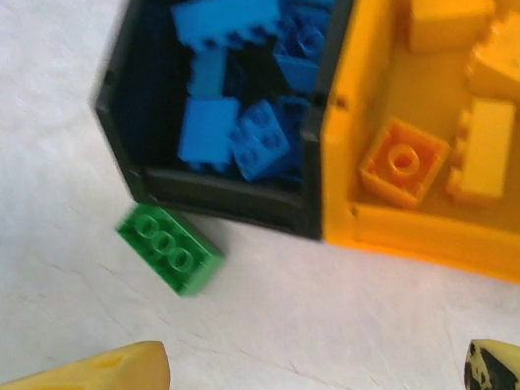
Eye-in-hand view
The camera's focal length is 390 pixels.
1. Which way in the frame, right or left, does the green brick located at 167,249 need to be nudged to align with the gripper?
Right.
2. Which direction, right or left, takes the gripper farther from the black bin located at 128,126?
Right.
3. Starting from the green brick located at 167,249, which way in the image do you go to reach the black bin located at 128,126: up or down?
Up.
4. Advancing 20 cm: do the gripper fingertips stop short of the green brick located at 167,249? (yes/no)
No.
